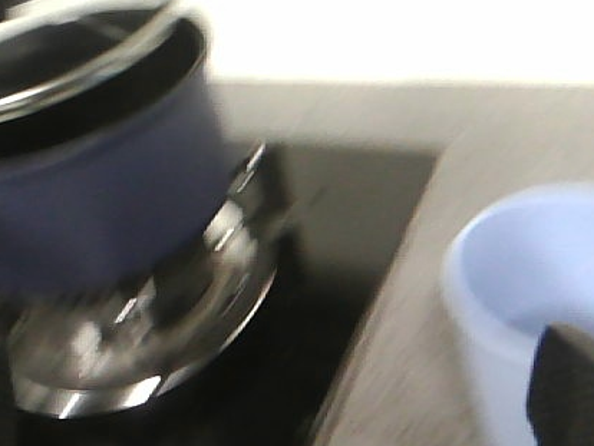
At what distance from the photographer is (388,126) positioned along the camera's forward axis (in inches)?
20.88

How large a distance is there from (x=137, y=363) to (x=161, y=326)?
0.078ft

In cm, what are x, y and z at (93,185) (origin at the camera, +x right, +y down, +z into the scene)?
(-9.1, -1.7, 31.2)

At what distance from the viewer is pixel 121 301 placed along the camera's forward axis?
14.45 inches

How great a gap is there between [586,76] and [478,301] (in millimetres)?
327

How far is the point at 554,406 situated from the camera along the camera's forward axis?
0.111 metres

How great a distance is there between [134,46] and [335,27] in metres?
0.284

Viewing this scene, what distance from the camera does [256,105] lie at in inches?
23.57

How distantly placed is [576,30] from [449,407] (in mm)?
323

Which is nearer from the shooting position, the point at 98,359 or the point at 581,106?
the point at 98,359

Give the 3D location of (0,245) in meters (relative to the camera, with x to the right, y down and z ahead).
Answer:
(-0.139, 0.011, 0.328)

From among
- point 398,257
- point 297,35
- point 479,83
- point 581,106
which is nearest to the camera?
point 398,257

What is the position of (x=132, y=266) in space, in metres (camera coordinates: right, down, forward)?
(-0.081, 0.021, 0.345)

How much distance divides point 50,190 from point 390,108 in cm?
31.3

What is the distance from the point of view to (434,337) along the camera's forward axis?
1.212ft

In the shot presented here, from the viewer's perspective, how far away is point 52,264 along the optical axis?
13.17 inches

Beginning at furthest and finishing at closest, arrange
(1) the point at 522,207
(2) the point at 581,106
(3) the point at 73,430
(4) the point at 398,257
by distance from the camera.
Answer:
(2) the point at 581,106 > (4) the point at 398,257 > (3) the point at 73,430 > (1) the point at 522,207

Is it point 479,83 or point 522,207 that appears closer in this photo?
point 522,207

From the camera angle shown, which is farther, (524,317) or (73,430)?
(73,430)

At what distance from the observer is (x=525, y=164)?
1.529 feet

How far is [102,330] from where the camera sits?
0.387 metres

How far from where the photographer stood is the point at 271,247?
0.433 m

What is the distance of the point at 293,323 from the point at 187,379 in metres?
0.064
